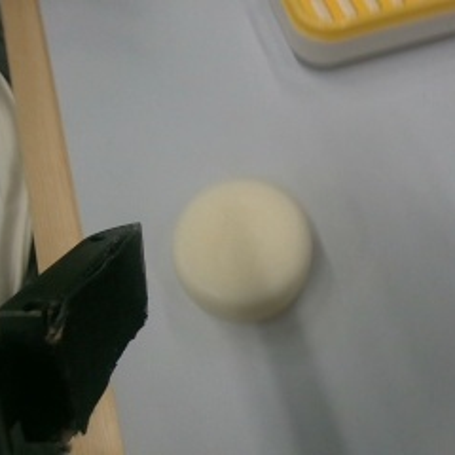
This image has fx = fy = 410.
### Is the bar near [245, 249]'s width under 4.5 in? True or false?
True

